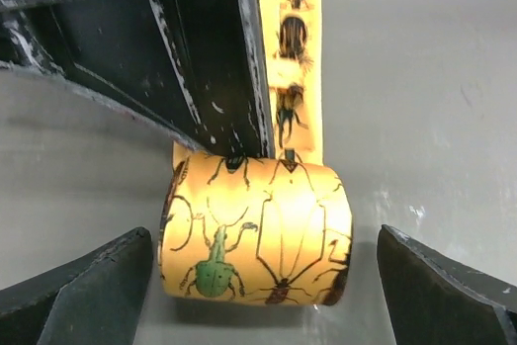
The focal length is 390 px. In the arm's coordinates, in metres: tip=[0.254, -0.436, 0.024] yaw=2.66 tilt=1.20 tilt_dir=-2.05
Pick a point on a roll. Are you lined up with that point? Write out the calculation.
Roll: at (255, 240)
Going straight down, the gripper lands at: (262, 237)
Error right in the picture ≈ -0.001 m
Error up in the picture ≈ -0.009 m
Picture right, in the arm's axes = (cos(yaw), sin(yaw)) = (cos(2.66), sin(2.66)) = (-0.886, 0.463)
Picture up, in the arm's axes = (-sin(yaw), cos(yaw)) = (-0.463, -0.886)
Move = error right × picture right + error up × picture up = -0.001 × (-0.886, 0.463) + (-0.009) × (-0.463, -0.886) = (0.005, 0.008) m
Target = tip + move = (0.254, -0.436) + (0.005, 0.008) = (0.259, -0.428) m
Length of the move = √(0.005² + 0.008²) = 0.009 m
Lined up (within 0.02 m)? 0.009 < 0.02, so yes
